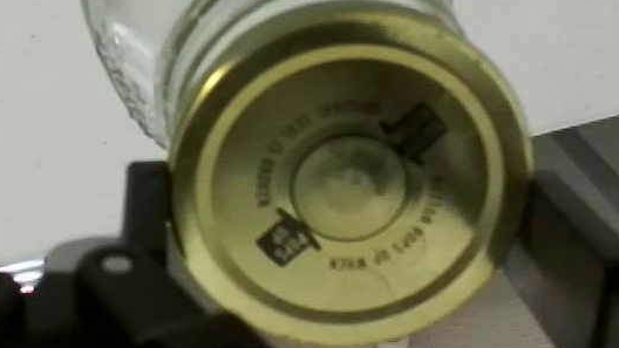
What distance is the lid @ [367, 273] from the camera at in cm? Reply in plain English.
The lid @ [367, 273] has a depth from the camera of 15.9cm.
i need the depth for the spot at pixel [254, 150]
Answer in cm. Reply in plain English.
The camera's distance to the spot at pixel [254, 150] comes out to 15.1cm.
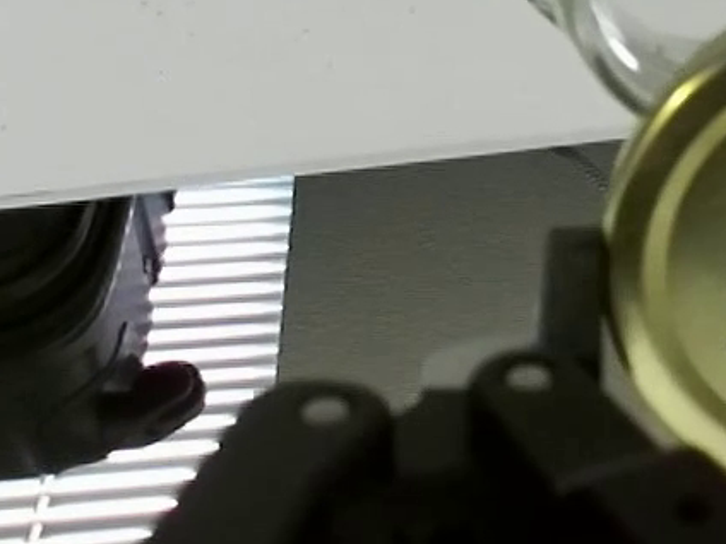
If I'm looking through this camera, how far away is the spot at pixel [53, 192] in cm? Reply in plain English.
Looking through the camera, the spot at pixel [53, 192] is about 42.1cm away.
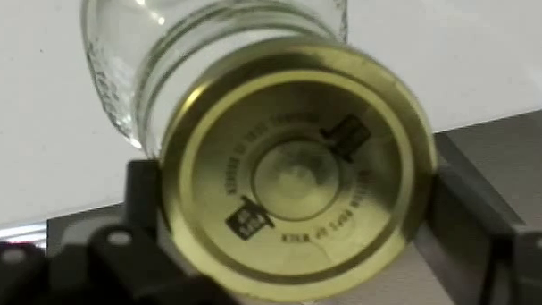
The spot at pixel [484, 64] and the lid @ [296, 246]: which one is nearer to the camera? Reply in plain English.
Checking the spot at pixel [484, 64] against the lid @ [296, 246], the one with less depth is the lid @ [296, 246].
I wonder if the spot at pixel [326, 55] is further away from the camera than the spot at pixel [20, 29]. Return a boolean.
false
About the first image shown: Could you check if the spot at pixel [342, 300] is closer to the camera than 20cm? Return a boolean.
true
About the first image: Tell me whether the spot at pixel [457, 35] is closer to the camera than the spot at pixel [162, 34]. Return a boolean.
true
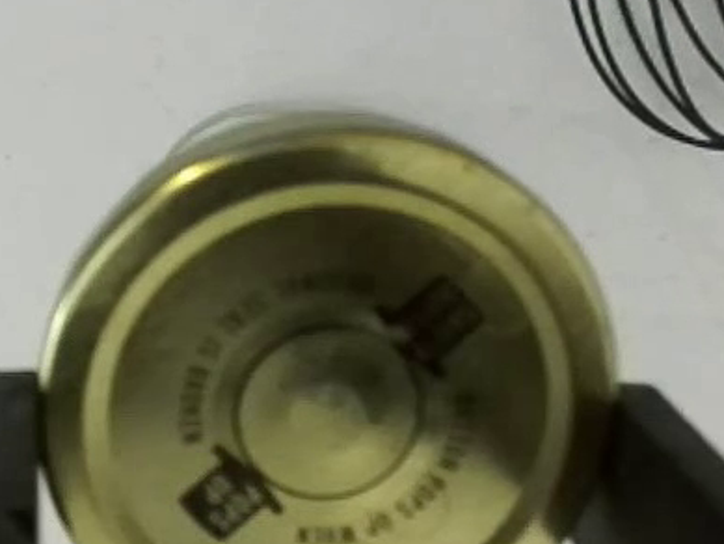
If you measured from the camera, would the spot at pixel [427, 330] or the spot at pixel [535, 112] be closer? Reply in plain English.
From the camera's viewpoint, the closer of the spot at pixel [427, 330] and the spot at pixel [535, 112] is the spot at pixel [427, 330].
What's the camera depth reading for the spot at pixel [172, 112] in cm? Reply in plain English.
The camera sees the spot at pixel [172, 112] at a depth of 37.4cm.
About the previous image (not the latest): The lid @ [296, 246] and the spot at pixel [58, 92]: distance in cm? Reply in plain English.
The lid @ [296, 246] and the spot at pixel [58, 92] sit about 22.9cm from each other.
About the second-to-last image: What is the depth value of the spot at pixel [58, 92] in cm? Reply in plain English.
From where the picture was taken, the spot at pixel [58, 92] is about 34.6cm away.
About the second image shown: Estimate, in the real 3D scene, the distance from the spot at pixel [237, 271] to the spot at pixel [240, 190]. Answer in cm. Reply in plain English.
The spot at pixel [240, 190] lies at a distance from the spot at pixel [237, 271] of about 8.9cm.
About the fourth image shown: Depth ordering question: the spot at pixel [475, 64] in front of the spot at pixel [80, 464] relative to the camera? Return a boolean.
false
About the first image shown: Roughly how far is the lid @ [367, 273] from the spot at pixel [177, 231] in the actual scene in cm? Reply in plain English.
The direct distance between the lid @ [367, 273] and the spot at pixel [177, 231] works out to 3.5cm.
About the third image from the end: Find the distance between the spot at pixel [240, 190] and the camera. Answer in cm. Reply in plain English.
The z-distance from the camera to the spot at pixel [240, 190] is 104.4cm.
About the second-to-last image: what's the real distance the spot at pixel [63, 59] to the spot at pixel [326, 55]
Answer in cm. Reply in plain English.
Measured point to point, the spot at pixel [63, 59] and the spot at pixel [326, 55] are 22.2cm apart.
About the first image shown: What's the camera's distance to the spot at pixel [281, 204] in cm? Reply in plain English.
From where the picture was taken, the spot at pixel [281, 204] is about 15.5cm away.
